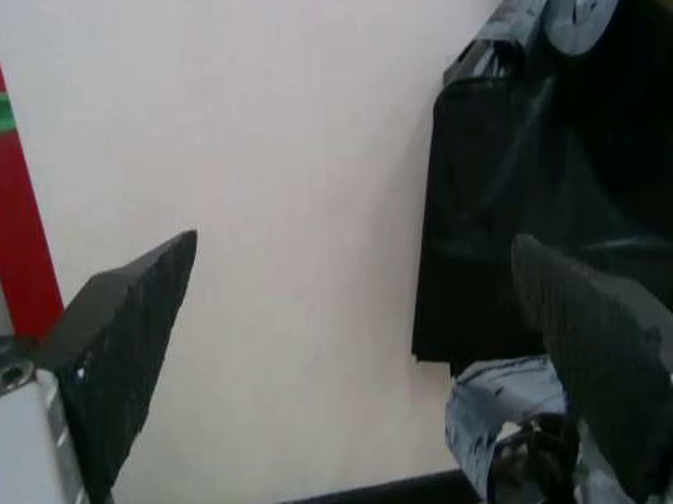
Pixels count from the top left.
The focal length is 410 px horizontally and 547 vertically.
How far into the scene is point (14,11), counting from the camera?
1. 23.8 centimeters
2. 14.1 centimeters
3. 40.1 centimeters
3

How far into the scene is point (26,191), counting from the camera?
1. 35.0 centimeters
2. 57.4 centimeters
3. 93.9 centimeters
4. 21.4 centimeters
2

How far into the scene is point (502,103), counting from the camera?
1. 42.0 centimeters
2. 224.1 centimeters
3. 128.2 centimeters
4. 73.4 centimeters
1

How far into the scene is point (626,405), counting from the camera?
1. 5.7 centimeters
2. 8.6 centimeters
2

